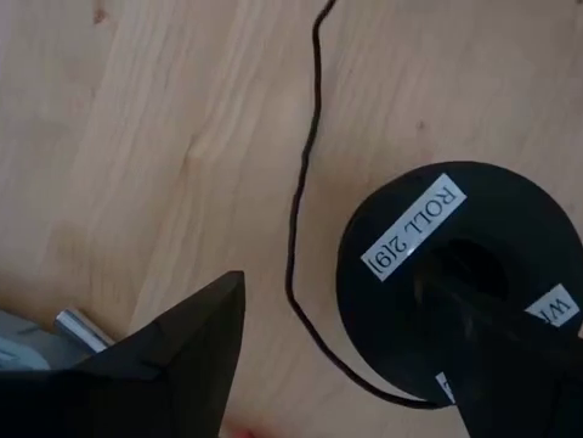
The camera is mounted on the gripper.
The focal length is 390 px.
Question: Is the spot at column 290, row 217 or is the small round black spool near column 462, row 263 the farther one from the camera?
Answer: the spot at column 290, row 217

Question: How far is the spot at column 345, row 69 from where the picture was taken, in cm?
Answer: roughly 14.2 cm

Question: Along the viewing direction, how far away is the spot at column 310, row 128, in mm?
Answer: roughly 145 mm

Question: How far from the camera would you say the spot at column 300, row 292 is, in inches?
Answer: roughly 5.8 in

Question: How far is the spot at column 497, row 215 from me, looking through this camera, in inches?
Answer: roughly 4.0 in

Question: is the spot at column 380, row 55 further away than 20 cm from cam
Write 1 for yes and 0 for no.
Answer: 0

